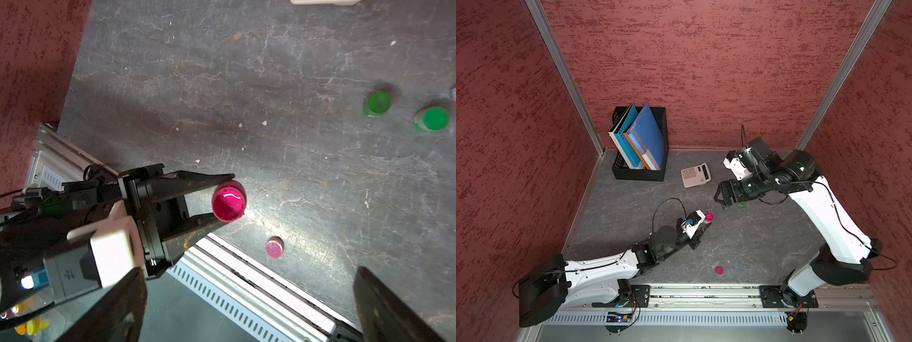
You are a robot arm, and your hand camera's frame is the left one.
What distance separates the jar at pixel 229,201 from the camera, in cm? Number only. 20.4
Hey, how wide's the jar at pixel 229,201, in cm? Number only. 3.2
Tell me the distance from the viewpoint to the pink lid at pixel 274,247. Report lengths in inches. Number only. 16.6
